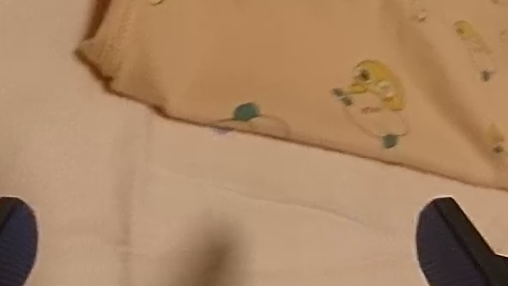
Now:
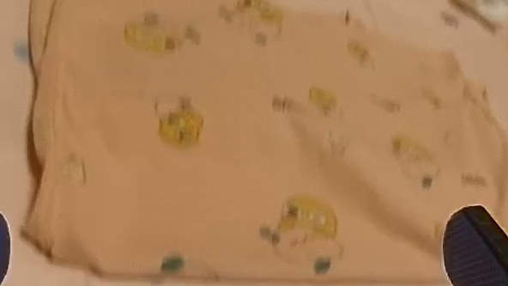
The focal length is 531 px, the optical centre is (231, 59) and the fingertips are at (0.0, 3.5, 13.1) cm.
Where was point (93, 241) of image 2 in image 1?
[165, 73]
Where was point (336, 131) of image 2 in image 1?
out of view
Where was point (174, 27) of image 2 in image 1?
out of view
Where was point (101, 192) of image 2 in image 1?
[178, 17]
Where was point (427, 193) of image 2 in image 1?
[485, 88]
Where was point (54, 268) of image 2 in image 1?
[115, 99]
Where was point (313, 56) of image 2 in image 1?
out of view
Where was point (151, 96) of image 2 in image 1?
out of view
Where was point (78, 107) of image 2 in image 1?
out of view
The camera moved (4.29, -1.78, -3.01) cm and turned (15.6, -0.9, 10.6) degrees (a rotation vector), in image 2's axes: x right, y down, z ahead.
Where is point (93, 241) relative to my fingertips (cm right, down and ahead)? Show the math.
In image 1: (165, 73)
Lens distortion: too large to triangulate
Depth ≈ 20.6 cm
Right of the camera ≈ -5.8 cm
Down from the camera ≈ 7.6 cm
Offset = (right, down, depth) - fingertips = (-5.8, 7.6, 20.6) - (0.0, 3.5, 13.1) = (-5.8, 4.1, 7.5) cm
Between the fingers? no
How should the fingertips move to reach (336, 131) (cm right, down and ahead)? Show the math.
In image 1: out of view, so can't triangulate
Depth ≈ 30.5 cm
Right of the camera ≈ 6.2 cm
Down from the camera ≈ 4.2 cm
Offset = (right, down, depth) - fingertips = (6.2, 4.2, 30.5) - (0.0, 3.5, 13.1) = (6.2, 0.7, 17.4) cm
Between the fingers? no
